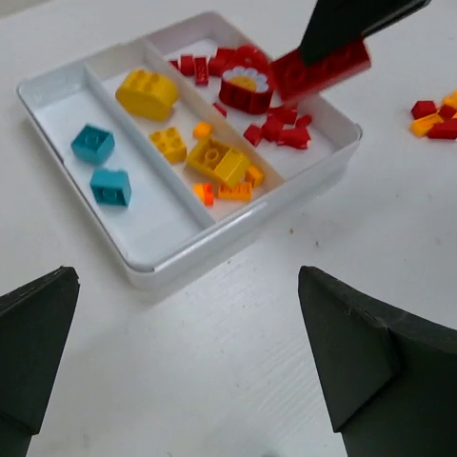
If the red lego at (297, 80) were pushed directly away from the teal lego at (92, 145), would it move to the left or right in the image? right
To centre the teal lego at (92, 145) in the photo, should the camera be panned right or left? left
